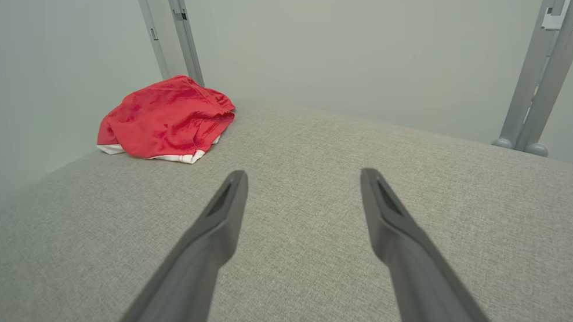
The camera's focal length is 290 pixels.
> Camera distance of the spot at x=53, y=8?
695 mm
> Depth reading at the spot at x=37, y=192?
380 mm
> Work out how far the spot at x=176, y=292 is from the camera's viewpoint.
63 mm
